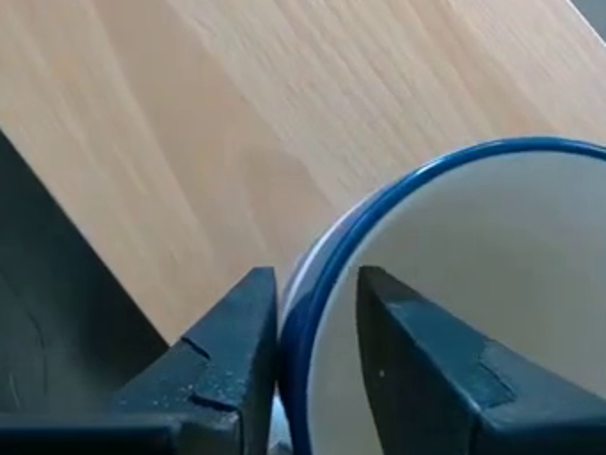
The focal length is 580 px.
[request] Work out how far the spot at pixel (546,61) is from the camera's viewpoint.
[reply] 221mm
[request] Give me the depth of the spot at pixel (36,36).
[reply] 188mm
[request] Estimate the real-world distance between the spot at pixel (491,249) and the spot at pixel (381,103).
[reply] 88mm
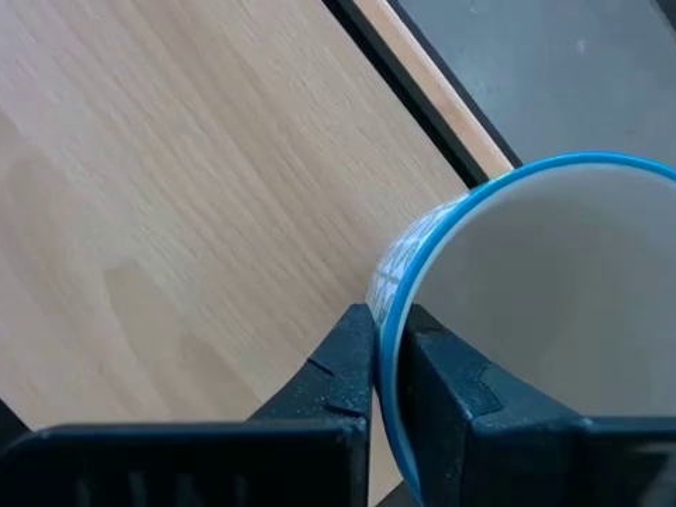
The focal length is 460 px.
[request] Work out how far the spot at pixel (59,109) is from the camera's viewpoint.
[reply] 178mm
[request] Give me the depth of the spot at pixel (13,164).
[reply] 176mm
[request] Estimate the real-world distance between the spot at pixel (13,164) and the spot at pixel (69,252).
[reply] 39mm
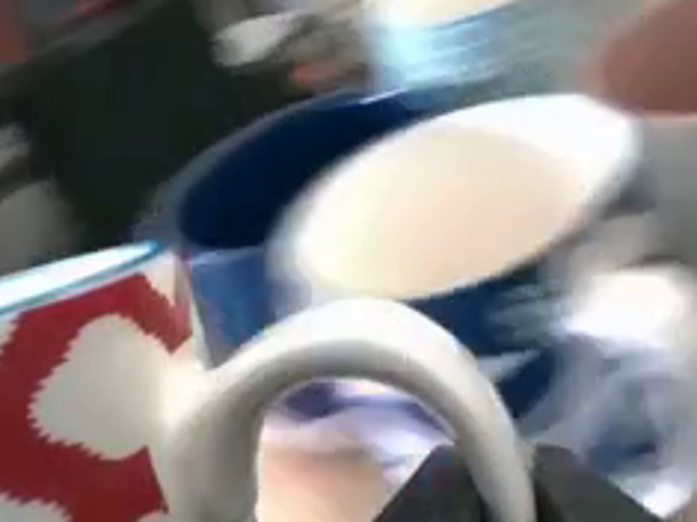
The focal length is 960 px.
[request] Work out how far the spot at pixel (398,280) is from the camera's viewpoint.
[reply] 188mm
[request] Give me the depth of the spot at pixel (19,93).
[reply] 2299mm
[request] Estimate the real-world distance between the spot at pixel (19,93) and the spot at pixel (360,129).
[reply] 2125mm
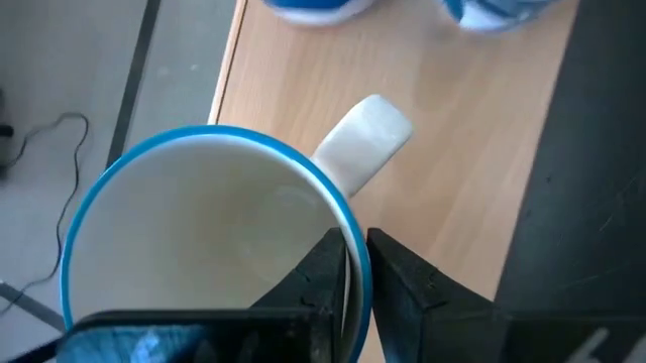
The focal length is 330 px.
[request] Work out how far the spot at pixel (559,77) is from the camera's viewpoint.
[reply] 202mm
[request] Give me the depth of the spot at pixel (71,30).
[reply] 1441mm
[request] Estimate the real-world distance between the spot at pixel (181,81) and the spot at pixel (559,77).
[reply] 1337mm
